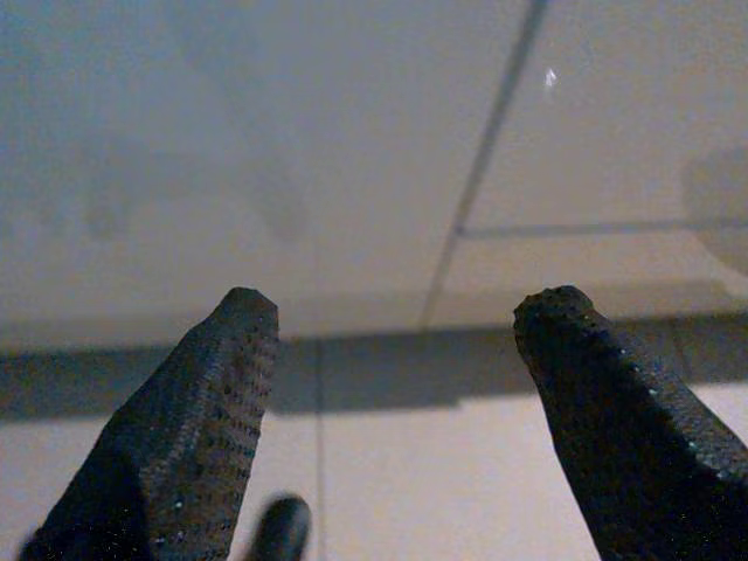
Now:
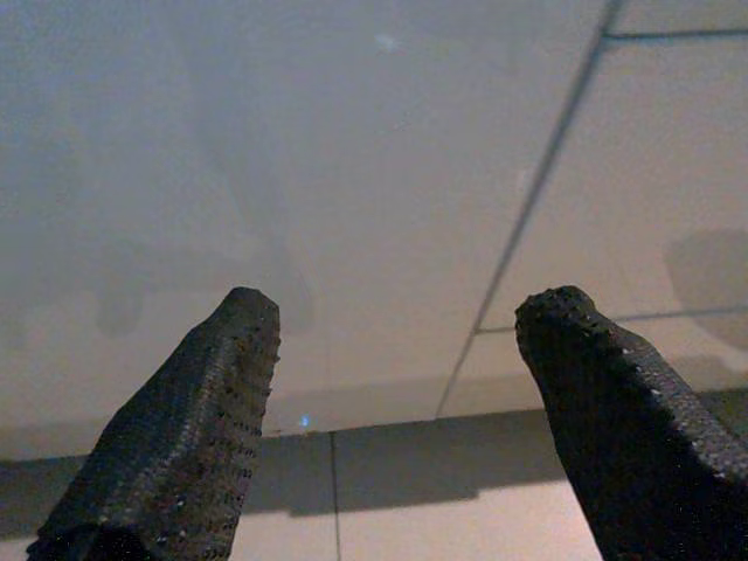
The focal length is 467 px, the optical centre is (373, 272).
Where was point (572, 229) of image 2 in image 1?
[564, 116]
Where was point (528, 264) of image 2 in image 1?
[514, 159]
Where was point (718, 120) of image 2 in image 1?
out of view
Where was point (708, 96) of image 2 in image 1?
out of view
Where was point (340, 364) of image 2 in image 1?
[315, 266]
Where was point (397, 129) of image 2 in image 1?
out of view
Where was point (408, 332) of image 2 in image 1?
[384, 234]
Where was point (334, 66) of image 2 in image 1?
out of view
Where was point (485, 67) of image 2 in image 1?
out of view
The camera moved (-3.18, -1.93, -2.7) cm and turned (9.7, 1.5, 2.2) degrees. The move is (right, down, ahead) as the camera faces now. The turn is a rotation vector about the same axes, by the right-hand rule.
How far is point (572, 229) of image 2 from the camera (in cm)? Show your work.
Match in image 1: (564, 116)
Lens distortion: small
With the camera's turn undone = (564, 116) rotated by (-9.7, -1.5, -2.2) degrees = (538, 195)
Disparity in x = 538 - 572 = -34 px
Pixels from centre = 538 - 373 = 165 px
Depth = (focal length × move right - pixels from centre × move ahead) / disparity = (467 × (-3.18) - 165 × (-2.7)) / (-34) = (-1485.06 - (-445.5)) / (-34) = -1039.56 / (-34) = 30.6 cm
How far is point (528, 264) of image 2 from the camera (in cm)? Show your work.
Match in image 1: (514, 159)
Lens distortion: small
With the camera's turn undone = (514, 159) rotated by (-9.7, -1.5, -2.2) degrees = (494, 236)
Disparity in x = 494 - 528 = -34 px
Pixels from centre = 494 - 373 = 121 px
Depth = (focal length × move right - pixels from centre × move ahead) / disparity = (467 × (-3.18) - 121 × (-2.7)) / (-34) = (-1485.06 - (-326.7)) / (-34) = -1158.36 / (-34) = 34.1 cm
